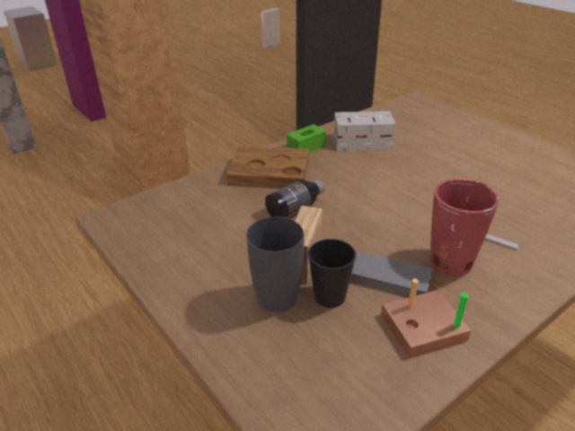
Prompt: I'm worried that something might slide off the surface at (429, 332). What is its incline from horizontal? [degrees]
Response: 0°

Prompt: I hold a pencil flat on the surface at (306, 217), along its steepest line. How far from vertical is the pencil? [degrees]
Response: 90°

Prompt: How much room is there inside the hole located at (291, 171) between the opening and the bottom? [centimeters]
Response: 1 cm

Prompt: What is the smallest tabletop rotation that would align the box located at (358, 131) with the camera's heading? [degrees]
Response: 89°

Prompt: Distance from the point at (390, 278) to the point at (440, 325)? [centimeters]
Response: 12 cm

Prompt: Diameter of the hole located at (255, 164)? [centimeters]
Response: 4 cm

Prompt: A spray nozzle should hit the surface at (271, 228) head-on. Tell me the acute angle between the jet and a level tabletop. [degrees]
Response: 1°

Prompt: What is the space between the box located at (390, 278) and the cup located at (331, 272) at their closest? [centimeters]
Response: 2 cm

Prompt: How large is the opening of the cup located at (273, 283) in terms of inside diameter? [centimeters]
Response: 8 cm

